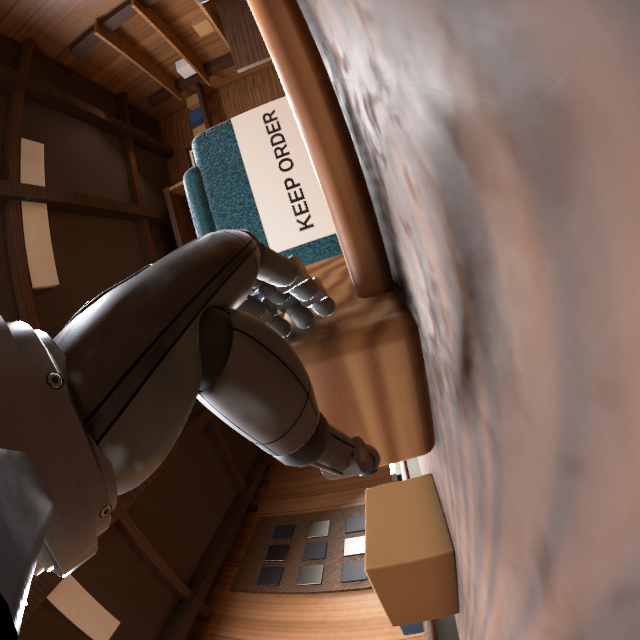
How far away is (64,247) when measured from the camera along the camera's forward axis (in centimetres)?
188.5

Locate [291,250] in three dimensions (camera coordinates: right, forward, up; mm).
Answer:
(-98, 1039, 240)

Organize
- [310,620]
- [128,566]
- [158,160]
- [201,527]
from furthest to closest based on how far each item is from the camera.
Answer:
[158,160]
[201,527]
[310,620]
[128,566]

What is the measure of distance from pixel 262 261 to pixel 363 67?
106mm

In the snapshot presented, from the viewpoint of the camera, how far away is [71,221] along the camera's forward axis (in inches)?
78.14

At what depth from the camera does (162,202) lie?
11.719 ft

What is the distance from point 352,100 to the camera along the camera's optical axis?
0.522 ft

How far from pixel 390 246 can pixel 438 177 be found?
16.8cm

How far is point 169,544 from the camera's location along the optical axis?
198.1cm

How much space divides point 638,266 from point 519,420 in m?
0.061

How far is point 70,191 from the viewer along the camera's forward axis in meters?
1.832

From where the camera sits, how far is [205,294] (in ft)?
0.291

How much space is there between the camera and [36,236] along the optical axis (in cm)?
151.7

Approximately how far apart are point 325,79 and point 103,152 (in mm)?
3725

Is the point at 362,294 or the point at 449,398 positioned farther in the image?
the point at 362,294

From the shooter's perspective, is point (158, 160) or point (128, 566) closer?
point (128, 566)

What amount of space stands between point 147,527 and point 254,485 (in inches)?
71.61

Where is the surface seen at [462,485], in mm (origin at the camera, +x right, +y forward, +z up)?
(100, 178, -116)

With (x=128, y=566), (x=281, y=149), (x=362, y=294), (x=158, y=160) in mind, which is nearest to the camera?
(x=362, y=294)

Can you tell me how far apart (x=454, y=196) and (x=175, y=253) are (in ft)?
0.299

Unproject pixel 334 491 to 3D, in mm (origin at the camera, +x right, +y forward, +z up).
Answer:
(183, 3460, -2164)

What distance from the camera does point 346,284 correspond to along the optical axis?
29.4 centimetres

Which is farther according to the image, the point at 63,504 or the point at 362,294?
the point at 362,294
